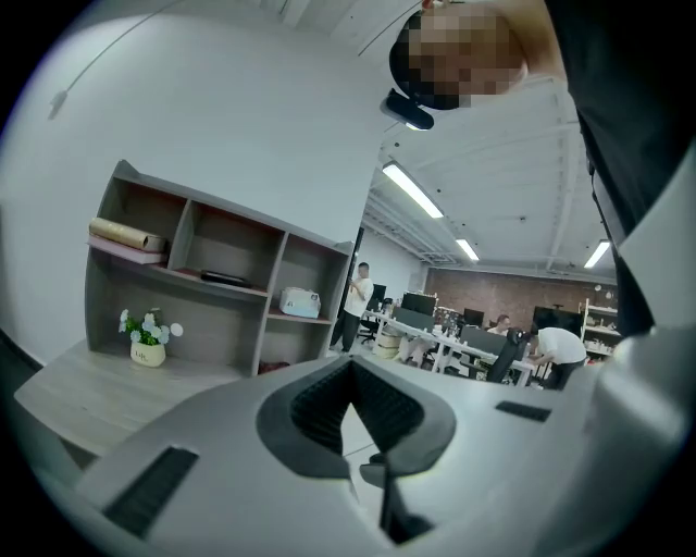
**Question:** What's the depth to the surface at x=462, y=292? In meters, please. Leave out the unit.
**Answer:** 3.857

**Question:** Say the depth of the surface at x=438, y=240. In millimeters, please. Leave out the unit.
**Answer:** 3546

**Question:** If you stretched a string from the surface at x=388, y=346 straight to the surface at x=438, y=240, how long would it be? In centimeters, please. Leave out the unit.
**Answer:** 269.6

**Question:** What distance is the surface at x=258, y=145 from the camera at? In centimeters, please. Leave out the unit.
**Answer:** 45.8

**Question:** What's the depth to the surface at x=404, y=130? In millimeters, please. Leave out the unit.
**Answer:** 1268

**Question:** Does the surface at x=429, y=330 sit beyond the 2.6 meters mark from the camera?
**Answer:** no

